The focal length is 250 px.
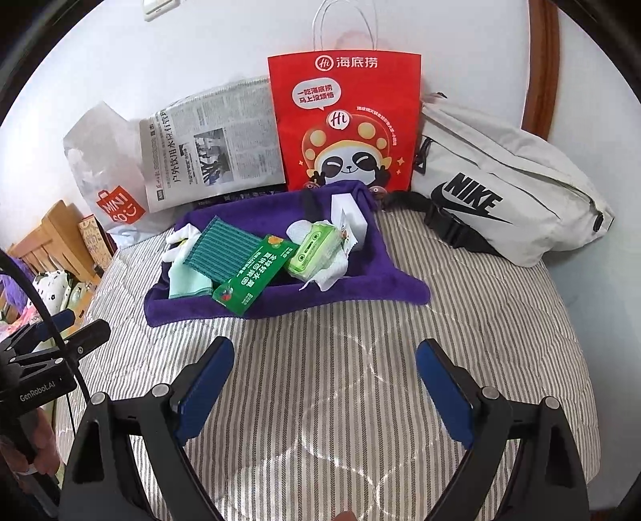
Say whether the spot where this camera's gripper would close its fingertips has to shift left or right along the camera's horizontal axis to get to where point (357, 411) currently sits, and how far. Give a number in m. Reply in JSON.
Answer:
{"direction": "right", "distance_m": 0.032}

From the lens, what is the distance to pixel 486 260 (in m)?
0.333

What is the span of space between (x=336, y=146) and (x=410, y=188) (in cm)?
15.9

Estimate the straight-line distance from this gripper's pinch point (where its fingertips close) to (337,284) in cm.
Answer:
15.6

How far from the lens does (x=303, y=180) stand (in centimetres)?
41.8

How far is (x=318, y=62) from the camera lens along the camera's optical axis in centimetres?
26.2

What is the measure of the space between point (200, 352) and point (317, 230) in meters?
0.221

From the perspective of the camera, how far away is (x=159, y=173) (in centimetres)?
35.3

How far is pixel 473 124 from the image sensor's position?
0.914ft

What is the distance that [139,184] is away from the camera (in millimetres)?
334

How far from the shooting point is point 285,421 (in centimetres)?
21.9

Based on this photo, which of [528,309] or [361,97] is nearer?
[528,309]

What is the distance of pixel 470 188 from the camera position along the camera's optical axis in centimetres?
31.5

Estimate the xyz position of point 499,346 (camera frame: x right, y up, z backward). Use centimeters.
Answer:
(22.0, -9.3, -24.5)

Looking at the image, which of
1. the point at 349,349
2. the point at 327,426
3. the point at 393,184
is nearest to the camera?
the point at 327,426

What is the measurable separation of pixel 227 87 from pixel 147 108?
233mm

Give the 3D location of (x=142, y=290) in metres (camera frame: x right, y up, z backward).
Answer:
(-0.326, -0.032, -0.350)

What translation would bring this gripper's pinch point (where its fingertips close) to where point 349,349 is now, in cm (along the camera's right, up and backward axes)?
(2.7, -5.0, -13.8)

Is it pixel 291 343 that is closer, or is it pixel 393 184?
pixel 291 343

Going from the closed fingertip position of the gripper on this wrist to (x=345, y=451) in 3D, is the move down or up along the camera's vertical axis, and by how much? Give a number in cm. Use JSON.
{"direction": "down", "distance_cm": 13.8}

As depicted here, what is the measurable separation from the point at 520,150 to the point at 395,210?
0.828 ft

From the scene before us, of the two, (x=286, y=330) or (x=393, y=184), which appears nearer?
(x=286, y=330)

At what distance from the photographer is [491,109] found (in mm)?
360

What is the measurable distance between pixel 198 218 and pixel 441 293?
42.7 cm

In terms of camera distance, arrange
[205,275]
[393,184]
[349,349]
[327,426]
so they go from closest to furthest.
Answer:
[327,426], [349,349], [205,275], [393,184]

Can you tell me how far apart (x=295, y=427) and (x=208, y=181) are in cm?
42.2

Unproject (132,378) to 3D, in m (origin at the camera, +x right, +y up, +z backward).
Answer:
(-0.277, -0.151, -0.247)
